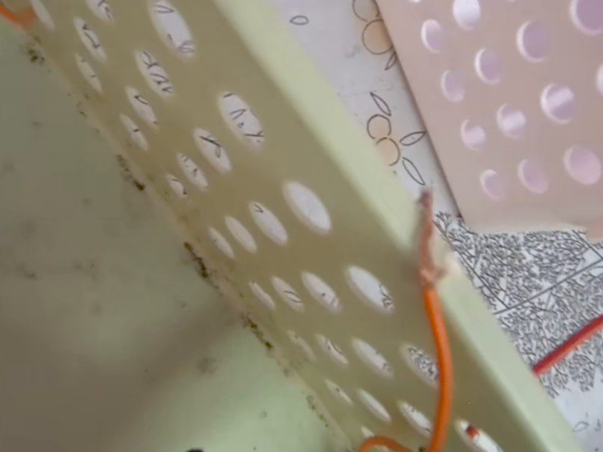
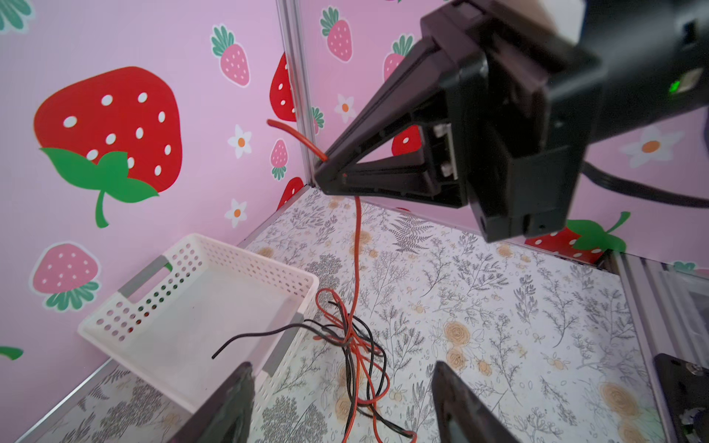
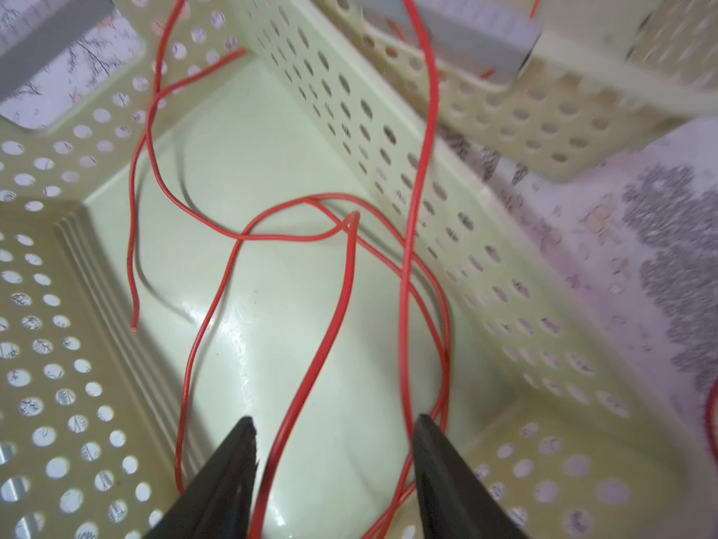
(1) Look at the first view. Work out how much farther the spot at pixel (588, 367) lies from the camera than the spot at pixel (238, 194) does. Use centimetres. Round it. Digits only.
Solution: 9
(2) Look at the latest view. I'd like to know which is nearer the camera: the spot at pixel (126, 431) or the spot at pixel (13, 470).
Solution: spot at pixel (13, 470)
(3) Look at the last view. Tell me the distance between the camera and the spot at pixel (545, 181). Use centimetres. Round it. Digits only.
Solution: 19
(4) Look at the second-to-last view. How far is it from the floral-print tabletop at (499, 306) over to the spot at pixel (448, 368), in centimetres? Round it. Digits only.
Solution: 42
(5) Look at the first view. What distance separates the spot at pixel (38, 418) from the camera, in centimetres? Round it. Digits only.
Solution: 12
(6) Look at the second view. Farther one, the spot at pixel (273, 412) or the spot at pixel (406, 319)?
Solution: spot at pixel (406, 319)
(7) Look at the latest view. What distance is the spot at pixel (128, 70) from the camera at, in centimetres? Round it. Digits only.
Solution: 16
